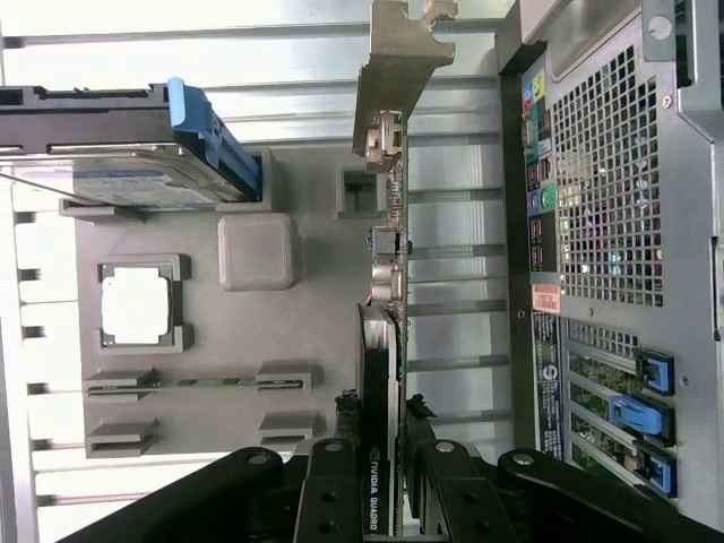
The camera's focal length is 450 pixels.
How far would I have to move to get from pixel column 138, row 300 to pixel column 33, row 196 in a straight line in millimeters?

About 111 millimeters

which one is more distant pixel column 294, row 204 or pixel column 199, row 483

Pixel column 294, row 204

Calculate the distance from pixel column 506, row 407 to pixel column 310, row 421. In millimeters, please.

About 141 millimeters

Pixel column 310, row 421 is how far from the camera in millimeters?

About 297 millimeters

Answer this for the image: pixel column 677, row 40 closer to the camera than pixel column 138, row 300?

Yes

